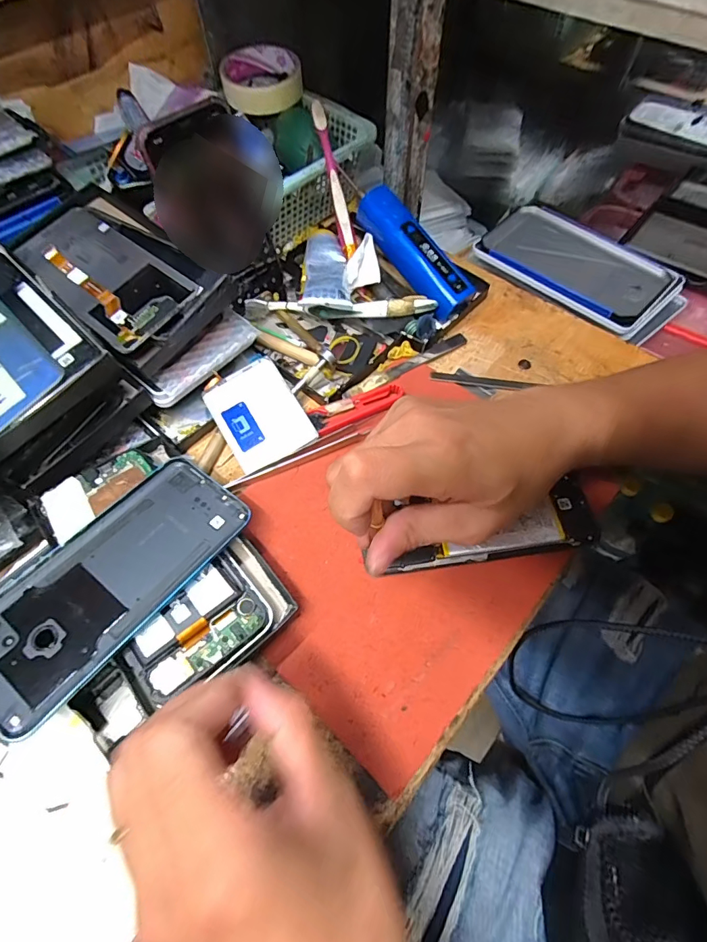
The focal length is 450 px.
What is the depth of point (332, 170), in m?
0.416
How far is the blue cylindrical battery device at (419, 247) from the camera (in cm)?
40.8
